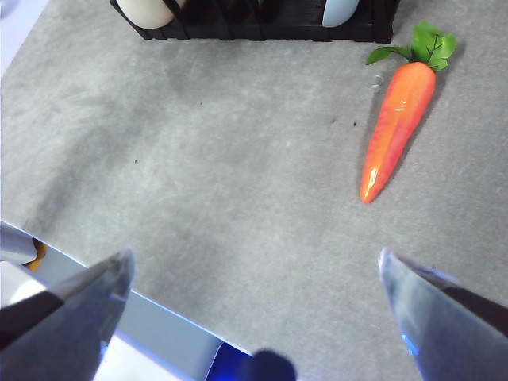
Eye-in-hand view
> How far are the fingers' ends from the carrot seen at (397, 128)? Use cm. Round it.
Distance is 25 cm.
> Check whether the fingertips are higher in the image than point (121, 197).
No.
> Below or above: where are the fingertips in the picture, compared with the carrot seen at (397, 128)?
The fingertips appear below the carrot seen at (397, 128) in the picture.
